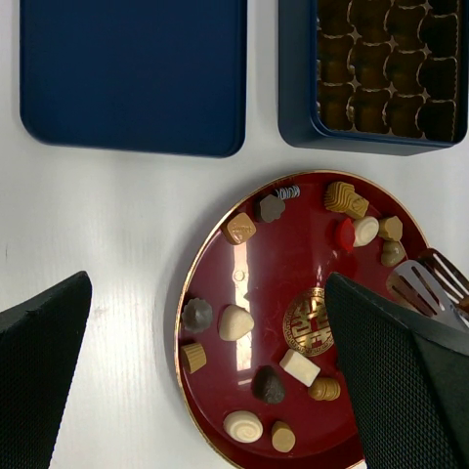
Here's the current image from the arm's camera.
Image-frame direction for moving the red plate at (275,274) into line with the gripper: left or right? left
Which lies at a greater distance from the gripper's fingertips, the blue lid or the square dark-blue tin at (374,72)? the square dark-blue tin
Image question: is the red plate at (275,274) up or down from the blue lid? down
